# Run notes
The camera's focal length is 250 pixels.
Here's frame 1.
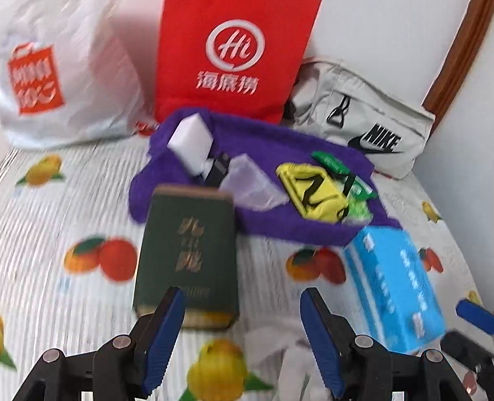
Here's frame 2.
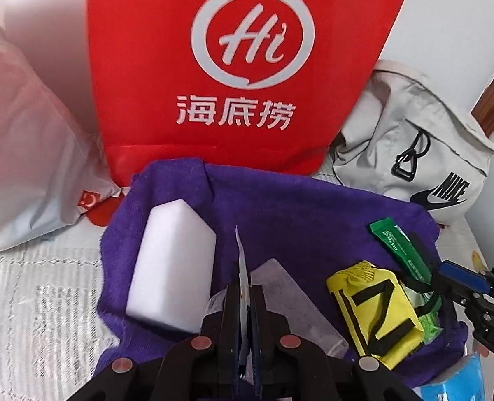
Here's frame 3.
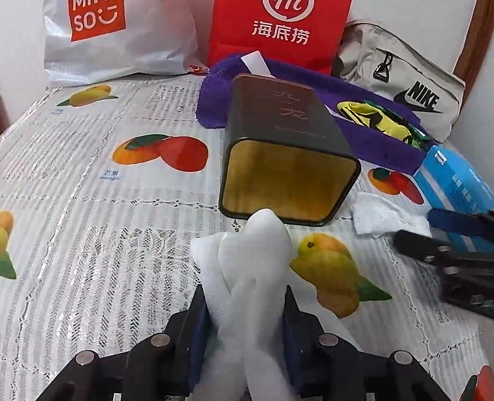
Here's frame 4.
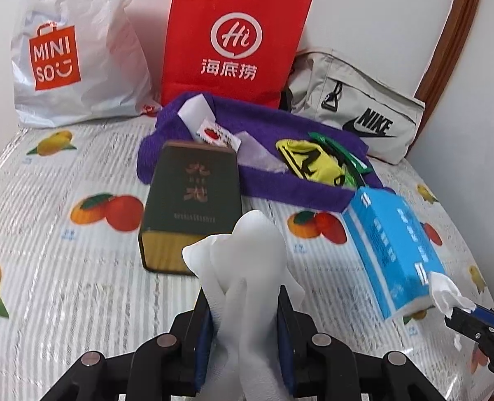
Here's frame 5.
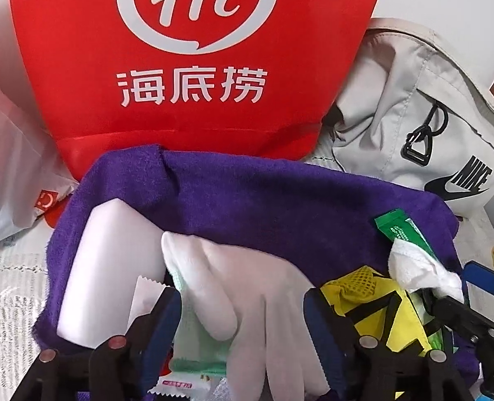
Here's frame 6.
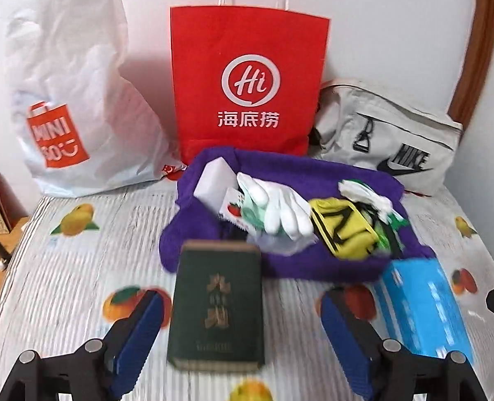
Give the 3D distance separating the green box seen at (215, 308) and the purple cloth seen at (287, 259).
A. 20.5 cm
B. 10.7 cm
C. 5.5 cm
B

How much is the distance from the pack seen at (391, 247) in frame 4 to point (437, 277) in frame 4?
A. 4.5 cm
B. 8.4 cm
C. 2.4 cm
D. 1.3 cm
B

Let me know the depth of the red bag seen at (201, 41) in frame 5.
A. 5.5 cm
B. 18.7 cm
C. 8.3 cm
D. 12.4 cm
D

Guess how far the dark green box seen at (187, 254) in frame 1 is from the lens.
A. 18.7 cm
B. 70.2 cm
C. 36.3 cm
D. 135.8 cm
A

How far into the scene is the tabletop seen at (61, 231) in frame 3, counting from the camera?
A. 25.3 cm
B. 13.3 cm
B

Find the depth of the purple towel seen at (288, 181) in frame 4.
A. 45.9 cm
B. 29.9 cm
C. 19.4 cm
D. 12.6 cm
B

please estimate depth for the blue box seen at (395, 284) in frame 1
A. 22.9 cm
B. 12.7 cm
A

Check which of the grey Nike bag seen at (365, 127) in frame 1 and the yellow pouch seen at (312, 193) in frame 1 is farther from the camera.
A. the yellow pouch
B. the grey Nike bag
B

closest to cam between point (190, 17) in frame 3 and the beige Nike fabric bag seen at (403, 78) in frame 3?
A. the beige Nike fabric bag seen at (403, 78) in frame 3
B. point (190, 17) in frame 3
B

